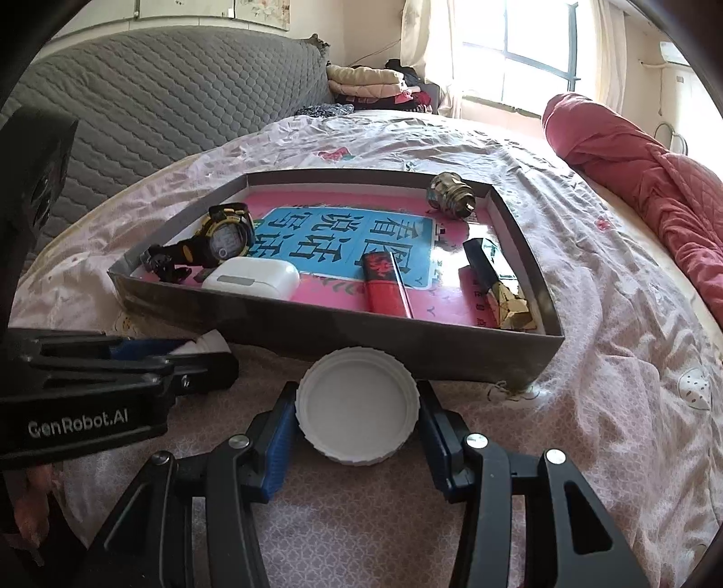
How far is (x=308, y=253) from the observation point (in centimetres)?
20.2

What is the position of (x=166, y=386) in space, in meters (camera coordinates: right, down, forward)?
(-0.072, 0.026, 0.083)

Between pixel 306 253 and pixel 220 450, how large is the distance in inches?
6.19

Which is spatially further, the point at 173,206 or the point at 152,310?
the point at 173,206

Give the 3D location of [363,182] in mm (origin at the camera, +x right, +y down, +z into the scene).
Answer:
(5, -152, 289)

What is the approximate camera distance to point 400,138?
549 mm

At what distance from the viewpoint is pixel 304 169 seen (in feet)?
0.97

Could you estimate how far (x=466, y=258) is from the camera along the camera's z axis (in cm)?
19.6

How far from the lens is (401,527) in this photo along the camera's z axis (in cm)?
8.4

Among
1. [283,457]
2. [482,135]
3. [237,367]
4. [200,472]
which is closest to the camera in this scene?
[200,472]

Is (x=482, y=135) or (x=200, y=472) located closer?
(x=200, y=472)

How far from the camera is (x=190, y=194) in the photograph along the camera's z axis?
33.8 cm

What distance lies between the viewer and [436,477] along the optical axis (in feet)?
0.24

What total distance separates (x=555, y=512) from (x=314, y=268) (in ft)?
0.60

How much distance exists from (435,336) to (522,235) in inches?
4.73

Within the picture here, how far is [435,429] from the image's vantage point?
0.280 ft

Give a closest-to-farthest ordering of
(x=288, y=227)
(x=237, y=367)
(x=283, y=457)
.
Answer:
(x=283, y=457)
(x=237, y=367)
(x=288, y=227)

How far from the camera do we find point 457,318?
150 mm

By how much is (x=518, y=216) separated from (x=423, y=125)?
755 mm

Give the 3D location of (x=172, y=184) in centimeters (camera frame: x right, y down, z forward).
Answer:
(-36.2, -25.6, 40.5)

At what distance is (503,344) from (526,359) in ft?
0.05

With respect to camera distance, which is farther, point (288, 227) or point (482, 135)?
point (482, 135)

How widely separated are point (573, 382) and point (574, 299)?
0.327 feet
